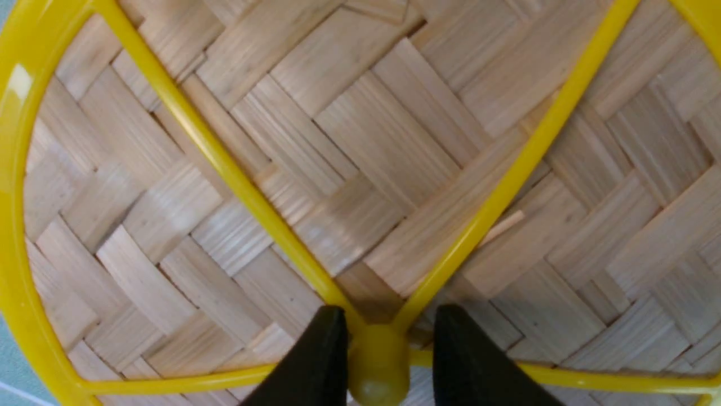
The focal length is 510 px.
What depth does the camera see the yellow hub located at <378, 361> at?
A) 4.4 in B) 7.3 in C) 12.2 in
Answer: A
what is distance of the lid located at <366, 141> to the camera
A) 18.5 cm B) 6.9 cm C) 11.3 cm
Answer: C
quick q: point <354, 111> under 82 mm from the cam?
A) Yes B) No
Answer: B
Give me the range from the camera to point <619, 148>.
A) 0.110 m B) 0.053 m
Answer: A
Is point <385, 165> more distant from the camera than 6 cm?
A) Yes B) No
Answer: A
